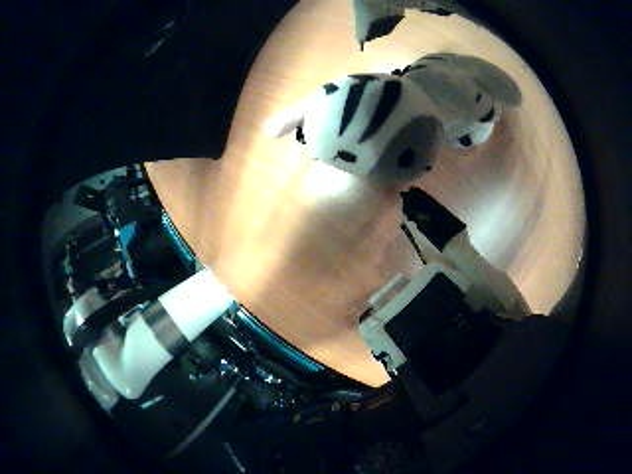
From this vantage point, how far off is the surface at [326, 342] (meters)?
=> Approximately 0.162 m.
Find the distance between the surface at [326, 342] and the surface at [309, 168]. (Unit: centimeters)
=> Close to 19.7 cm.
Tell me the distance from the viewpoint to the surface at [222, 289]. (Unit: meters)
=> Close to 0.240 m.
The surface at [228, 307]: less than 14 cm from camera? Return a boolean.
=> false
